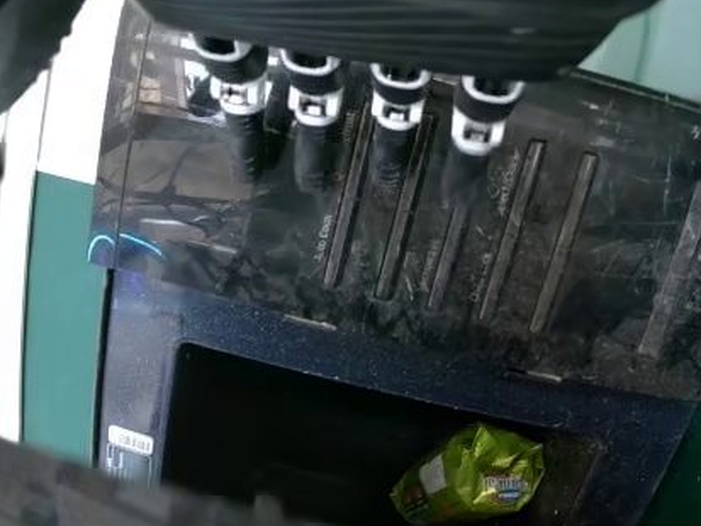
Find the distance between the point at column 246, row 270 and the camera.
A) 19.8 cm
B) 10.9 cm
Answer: A)
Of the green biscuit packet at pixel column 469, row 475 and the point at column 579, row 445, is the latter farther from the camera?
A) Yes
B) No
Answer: B)
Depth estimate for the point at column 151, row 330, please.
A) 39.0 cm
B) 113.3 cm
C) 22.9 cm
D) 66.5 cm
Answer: C)
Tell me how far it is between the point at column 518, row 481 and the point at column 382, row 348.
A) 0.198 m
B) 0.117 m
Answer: B)
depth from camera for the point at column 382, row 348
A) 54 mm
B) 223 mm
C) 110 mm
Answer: B)
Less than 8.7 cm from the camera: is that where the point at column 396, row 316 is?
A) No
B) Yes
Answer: A)
